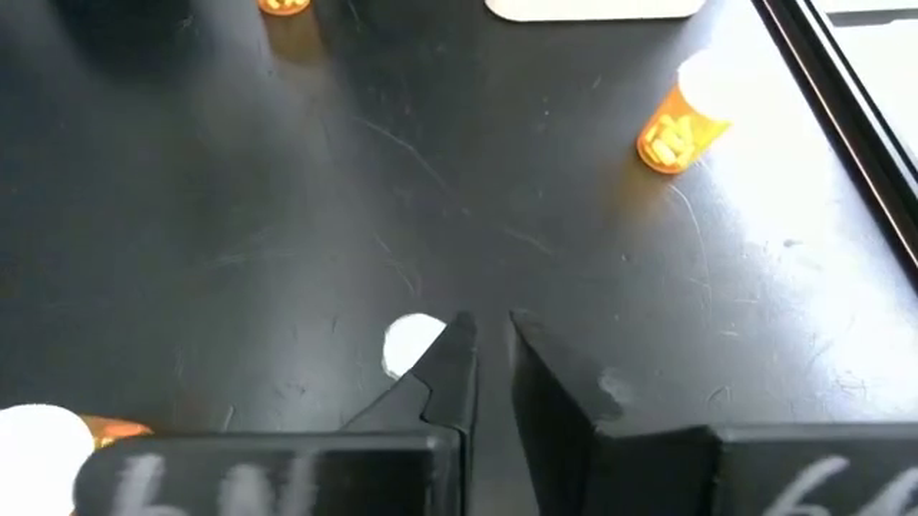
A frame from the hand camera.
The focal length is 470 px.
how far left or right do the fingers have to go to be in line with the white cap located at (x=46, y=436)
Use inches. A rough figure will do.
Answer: 6 in to the left.
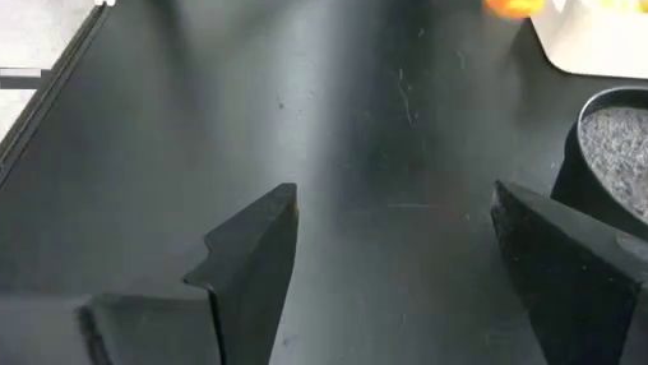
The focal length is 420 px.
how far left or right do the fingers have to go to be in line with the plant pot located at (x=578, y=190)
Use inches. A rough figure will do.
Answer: 5 in to the right.
